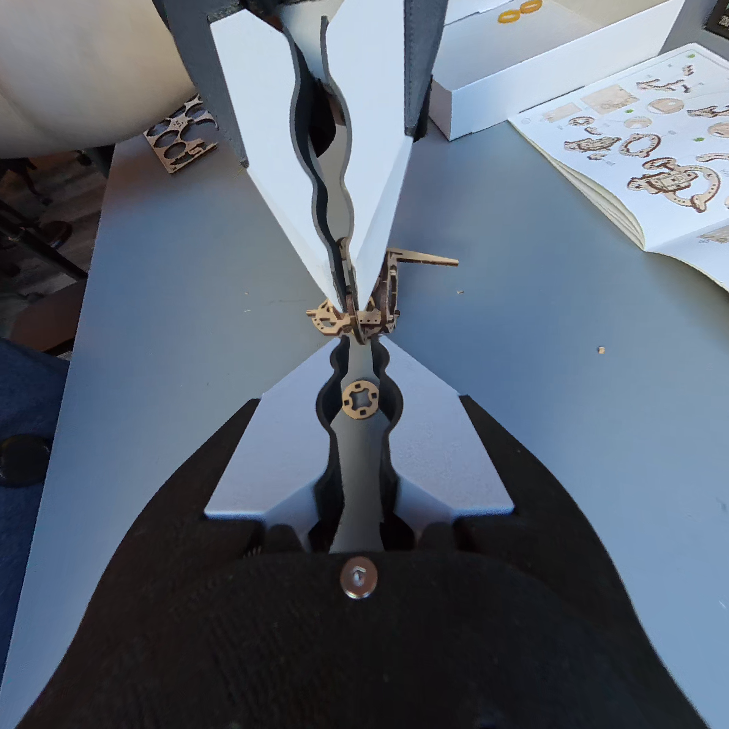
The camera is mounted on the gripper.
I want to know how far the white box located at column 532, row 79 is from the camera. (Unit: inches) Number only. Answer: 9
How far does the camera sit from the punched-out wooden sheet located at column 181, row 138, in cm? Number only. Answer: 34
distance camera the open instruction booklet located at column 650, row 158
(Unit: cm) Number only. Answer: 19
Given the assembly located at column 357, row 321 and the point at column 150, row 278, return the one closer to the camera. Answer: assembly located at column 357, row 321
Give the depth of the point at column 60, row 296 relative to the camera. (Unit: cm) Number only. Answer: 40
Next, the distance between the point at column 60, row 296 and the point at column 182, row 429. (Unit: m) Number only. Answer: 0.39
